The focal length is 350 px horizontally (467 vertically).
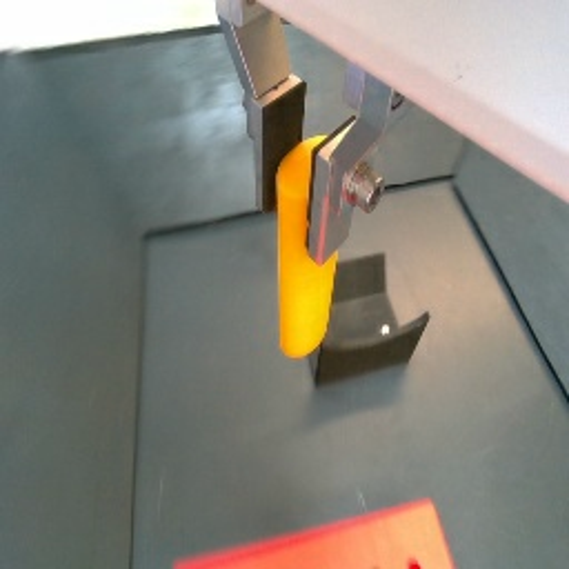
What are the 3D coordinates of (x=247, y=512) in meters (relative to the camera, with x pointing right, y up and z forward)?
(-0.030, -0.171, 0.351)

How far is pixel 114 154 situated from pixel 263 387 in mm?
328

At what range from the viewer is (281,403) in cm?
40.3

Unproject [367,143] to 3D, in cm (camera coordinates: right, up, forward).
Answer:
(2.5, 3.0, 9.8)

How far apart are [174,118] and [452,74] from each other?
49.6 cm

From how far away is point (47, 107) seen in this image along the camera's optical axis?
458 mm

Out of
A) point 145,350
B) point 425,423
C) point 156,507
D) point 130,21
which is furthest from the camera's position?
point 130,21

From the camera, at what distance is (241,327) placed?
450 mm

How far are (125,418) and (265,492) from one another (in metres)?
0.163

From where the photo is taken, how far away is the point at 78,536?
30.1cm

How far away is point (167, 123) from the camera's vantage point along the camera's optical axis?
1.646ft

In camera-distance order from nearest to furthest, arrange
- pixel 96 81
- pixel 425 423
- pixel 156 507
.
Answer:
1. pixel 156 507
2. pixel 425 423
3. pixel 96 81

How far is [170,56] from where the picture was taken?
493mm

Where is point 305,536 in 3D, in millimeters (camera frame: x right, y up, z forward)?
(24, -161, 296)

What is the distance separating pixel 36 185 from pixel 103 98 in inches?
5.63

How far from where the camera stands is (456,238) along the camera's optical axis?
20.32 inches

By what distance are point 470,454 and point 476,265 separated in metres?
0.212

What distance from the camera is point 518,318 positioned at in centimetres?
45.2

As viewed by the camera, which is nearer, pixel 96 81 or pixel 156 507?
pixel 156 507

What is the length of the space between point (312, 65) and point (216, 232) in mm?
249

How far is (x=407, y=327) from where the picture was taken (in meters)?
0.376

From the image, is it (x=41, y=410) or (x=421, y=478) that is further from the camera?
(x=421, y=478)

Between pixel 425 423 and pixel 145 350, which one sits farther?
pixel 145 350
